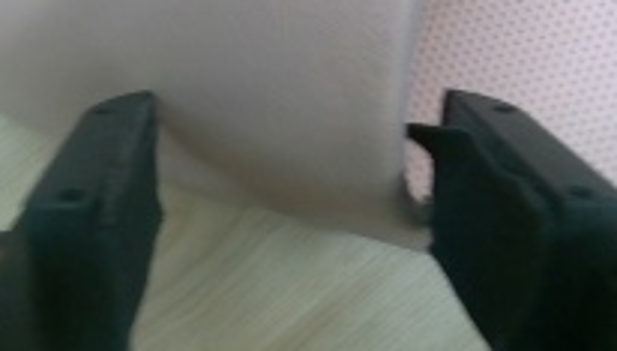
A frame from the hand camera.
Looking at this photo, what's the depth of the point at 483,247 (millimeters)? Answer in a sentence. -> The camera is 92 mm from the point at 483,247.
Which one is deeper in the image, the point at 357,301 or the point at 211,19? Tell me briefly. -> The point at 357,301.
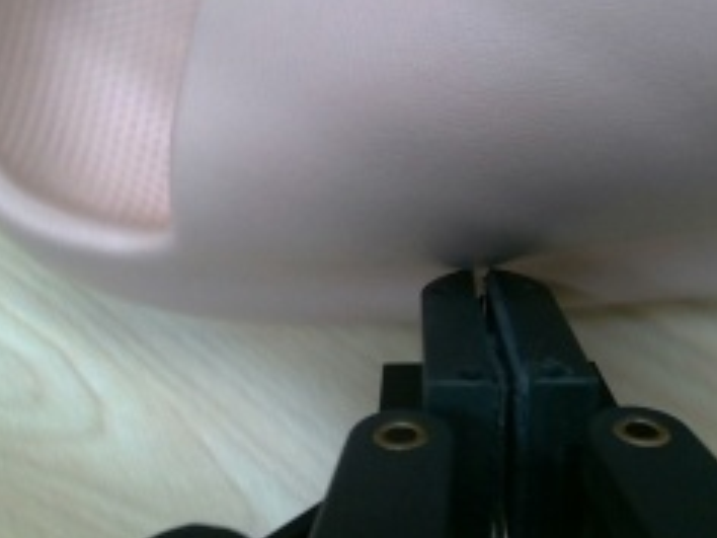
Looking at this photo, what's the depth of the point at 402,344 (millimeters)? Answer in a sentence. -> The camera is 130 mm from the point at 402,344.
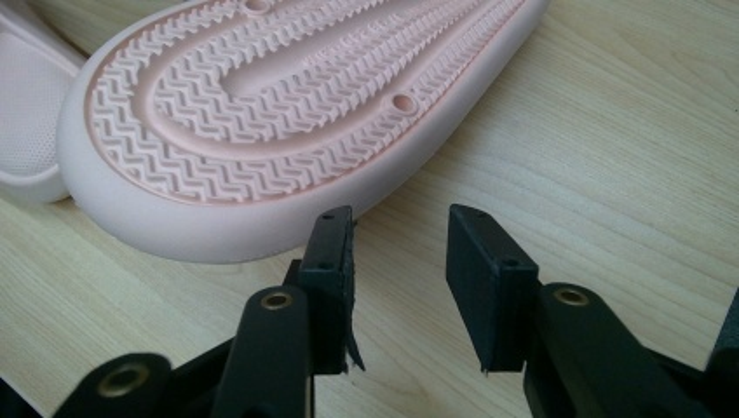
Looking at this photo, what's the depth of the point at 408,345 (millimeters)? Answer in a sentence. -> The camera is 191 mm from the point at 408,345.
